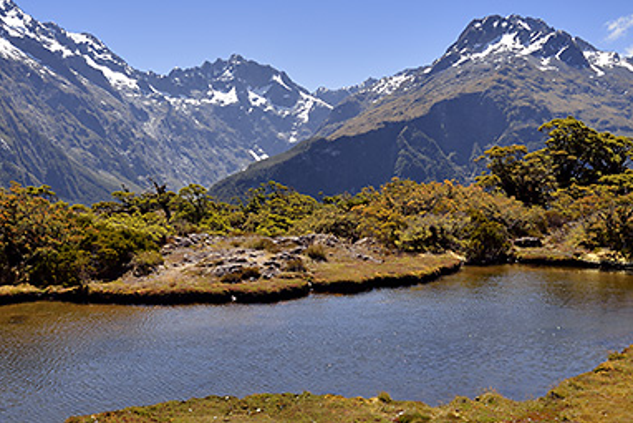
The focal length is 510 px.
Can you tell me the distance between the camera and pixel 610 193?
274 ft

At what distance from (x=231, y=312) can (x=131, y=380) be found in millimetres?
18763

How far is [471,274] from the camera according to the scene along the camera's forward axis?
70.9 meters

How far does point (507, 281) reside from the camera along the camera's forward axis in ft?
211

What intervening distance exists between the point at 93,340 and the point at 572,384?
3290 cm

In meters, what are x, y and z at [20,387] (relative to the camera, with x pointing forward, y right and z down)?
(28.52, -17.81, 10.57)

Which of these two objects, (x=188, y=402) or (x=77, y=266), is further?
(x=77, y=266)

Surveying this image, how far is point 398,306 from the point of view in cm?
5112

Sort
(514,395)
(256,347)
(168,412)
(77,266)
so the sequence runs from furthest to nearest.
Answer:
(77,266), (256,347), (514,395), (168,412)

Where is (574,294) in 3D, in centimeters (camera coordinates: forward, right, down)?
(5548, 2650, 891)

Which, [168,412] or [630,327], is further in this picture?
[630,327]

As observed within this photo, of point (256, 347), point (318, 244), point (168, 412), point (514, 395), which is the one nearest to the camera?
point (168, 412)

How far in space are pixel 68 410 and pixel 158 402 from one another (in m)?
4.75

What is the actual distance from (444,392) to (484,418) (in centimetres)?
584

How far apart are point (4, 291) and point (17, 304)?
278 centimetres

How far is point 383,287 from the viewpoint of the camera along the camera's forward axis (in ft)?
203

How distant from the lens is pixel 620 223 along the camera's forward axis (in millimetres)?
78855

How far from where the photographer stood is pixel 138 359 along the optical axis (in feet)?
112

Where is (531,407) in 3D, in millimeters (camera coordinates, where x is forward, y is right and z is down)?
(24842, 10212, 9477)

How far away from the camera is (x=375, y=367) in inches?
1297

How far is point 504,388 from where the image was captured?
29503 millimetres

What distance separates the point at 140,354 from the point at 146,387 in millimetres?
6731

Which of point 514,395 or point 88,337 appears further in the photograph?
point 88,337
